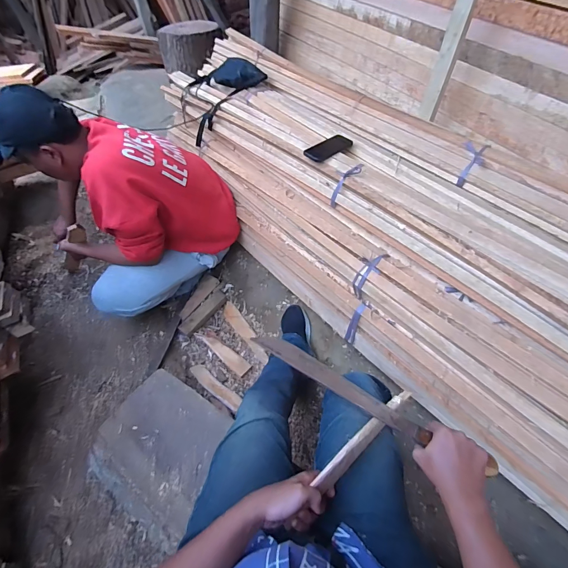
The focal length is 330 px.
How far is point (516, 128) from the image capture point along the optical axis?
98.5 centimetres

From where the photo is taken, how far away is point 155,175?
1.00m

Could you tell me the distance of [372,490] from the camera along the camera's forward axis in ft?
1.73

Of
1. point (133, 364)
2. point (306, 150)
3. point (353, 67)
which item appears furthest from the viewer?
point (353, 67)

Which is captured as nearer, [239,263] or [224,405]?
[224,405]

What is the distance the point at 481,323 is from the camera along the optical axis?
80.3cm

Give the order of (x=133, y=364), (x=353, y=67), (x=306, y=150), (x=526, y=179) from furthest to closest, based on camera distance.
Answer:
(x=353, y=67), (x=133, y=364), (x=306, y=150), (x=526, y=179)

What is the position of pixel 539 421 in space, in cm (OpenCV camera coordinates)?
(51.4, 27.8, 66.9)

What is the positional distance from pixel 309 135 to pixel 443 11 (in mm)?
541

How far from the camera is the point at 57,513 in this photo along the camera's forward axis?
91.5 centimetres

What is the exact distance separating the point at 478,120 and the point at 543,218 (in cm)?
42.8

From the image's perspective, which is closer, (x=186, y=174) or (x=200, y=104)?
(x=186, y=174)

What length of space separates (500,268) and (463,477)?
1.616 feet

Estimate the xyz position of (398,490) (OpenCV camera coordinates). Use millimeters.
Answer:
(187, 337, 541)

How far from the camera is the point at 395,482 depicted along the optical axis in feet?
1.78

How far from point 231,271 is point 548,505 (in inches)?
47.67

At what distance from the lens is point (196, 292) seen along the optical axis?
1420 millimetres

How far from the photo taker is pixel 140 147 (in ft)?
3.29

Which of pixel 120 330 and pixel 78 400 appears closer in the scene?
pixel 78 400

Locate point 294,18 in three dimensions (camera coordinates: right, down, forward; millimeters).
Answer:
(52, -1272, 1588)

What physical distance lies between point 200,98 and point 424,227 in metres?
1.19

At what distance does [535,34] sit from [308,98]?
720 millimetres

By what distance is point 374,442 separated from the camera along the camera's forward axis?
55.9 centimetres
